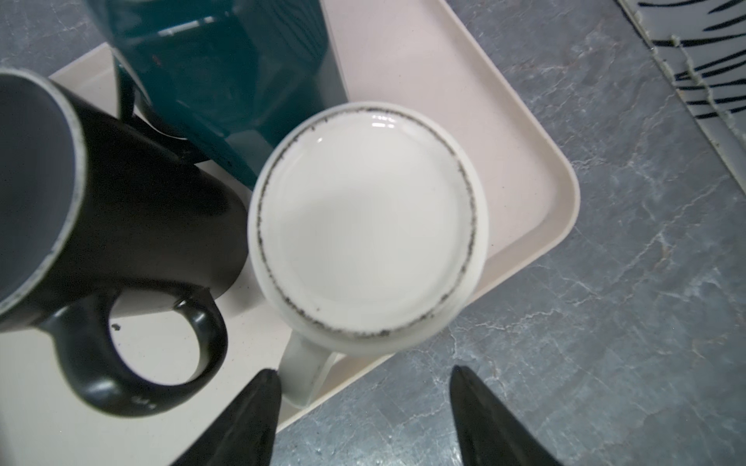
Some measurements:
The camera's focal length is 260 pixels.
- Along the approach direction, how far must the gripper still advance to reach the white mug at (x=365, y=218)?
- 0.014 meters
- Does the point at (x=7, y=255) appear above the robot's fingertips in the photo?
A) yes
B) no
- A
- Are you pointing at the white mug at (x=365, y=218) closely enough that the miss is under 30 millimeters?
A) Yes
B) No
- B
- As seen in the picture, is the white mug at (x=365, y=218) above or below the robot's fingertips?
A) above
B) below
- A
